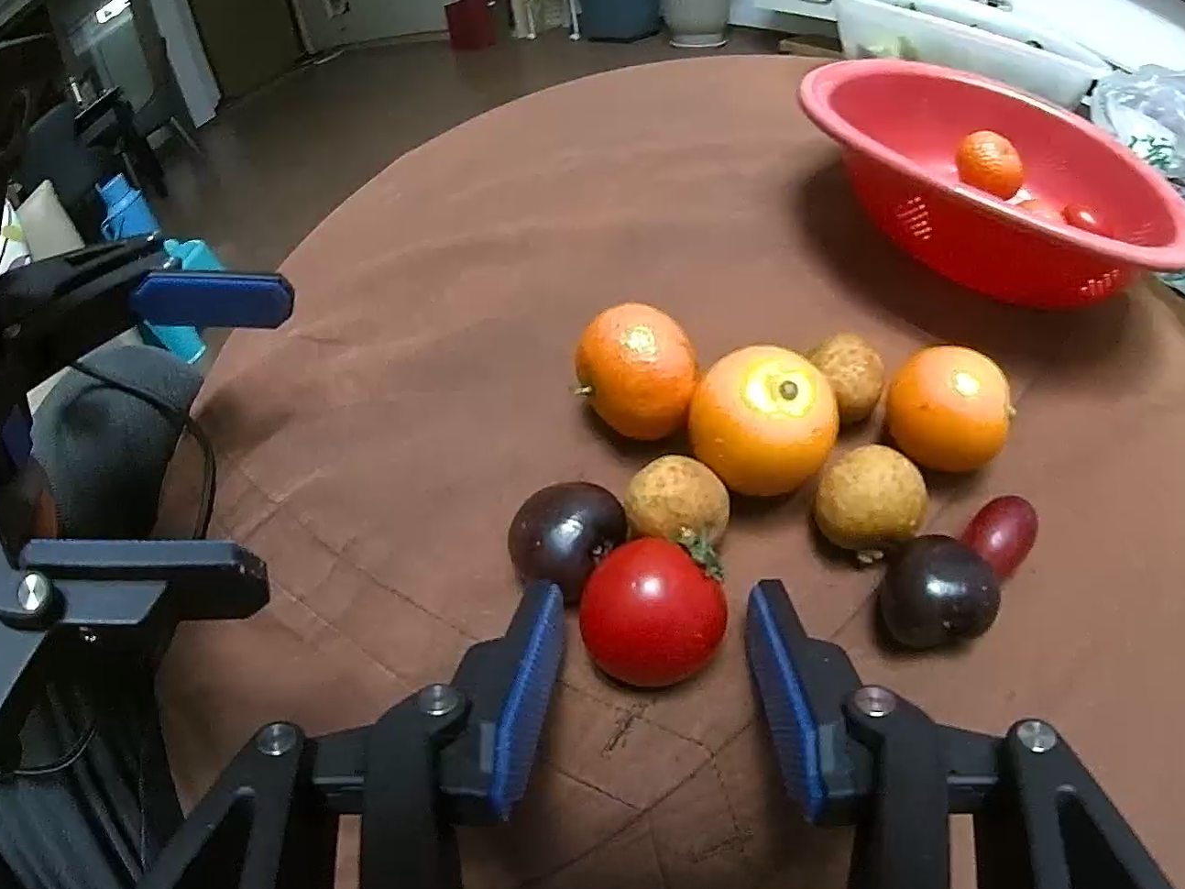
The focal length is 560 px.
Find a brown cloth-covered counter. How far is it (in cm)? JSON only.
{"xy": [430, 203], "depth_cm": 26.8}
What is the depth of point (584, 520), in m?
0.127
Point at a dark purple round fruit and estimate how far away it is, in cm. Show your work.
Location: (567, 534)
Endpoints: (525, 584), (601, 486)
Span in pixels = √((601 - 525)² + (584 - 486)²) = 124 px
Actual span ≈ 2.9 cm
Distance from the camera = focal length × actual span / span in pixels = 560 × 2.9 / 124 = 13.1 cm
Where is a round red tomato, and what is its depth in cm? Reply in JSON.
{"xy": [653, 611], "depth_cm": 10.6}
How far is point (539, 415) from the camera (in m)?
0.172
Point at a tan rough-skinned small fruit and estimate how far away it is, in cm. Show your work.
Location: (679, 500)
Endpoints: (623, 497), (729, 500)
Span in pixels = √((729 - 623)² + (500 - 497)²) = 106 px
Actual span ≈ 2.4 cm
Distance from the camera = focal length × actual span / span in pixels = 560 × 2.4 / 106 = 12.7 cm
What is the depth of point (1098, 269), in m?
0.143
